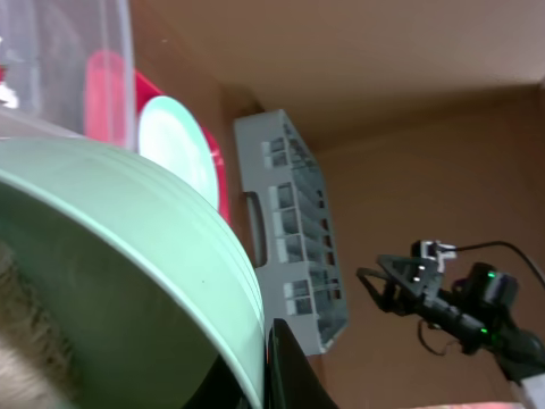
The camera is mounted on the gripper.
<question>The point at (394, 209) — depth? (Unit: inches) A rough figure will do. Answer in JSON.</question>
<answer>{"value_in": 42}</answer>
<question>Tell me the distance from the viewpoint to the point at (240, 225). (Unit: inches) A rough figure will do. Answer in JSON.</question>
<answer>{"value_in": 26}</answer>
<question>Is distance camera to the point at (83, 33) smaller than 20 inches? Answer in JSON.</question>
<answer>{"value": true}</answer>
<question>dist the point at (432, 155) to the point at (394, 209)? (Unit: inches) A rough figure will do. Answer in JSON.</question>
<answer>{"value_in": 7}</answer>
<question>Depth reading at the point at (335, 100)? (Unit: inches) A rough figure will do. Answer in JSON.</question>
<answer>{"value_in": 34}</answer>
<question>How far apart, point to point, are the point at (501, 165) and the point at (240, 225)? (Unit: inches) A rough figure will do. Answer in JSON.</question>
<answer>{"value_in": 29}</answer>
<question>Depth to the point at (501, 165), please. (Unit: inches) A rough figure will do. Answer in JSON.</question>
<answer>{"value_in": 38}</answer>
